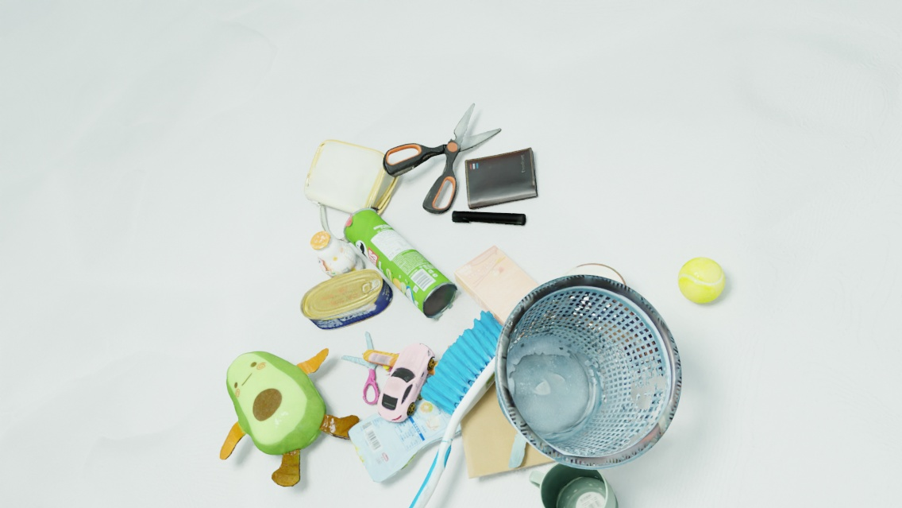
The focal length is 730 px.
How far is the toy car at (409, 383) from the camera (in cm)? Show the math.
Edges: (423, 344), (386, 421)
True size across the line of sight ≈ 12.4 cm
Size in the image = √((423 - 386)² + (421 - 344)²) = 85 px
Distance = focal length × true size / size in the image = 730 × 12.4 / 85 = 106.5 cm
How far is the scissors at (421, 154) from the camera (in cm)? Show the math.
Edges: (500, 130), (424, 209)
True size across the line of sight ≈ 19.5 cm
Size in the image = √((500 - 424)² + (209 - 130)²) = 110 px
Distance = focal length × true size / size in the image = 730 × 19.5 / 110 = 129.4 cm
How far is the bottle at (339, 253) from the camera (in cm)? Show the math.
Edges: (322, 230), (345, 273)
True size across the line of sight ≈ 8.2 cm
Size in the image = √((345 - 322)² + (273 - 230)²) = 49 px
Distance = focal length × true size / size in the image = 730 × 8.2 / 49 = 122.2 cm
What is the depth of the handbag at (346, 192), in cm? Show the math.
Edges: (306, 196), (383, 155)
True size across the line of sight ≈ 16.0 cm
Size in the image = √((383 - 306)² + (196 - 155)²) = 87 px
Distance = focal length × true size / size in the image = 730 × 16.0 / 87 = 134.3 cm
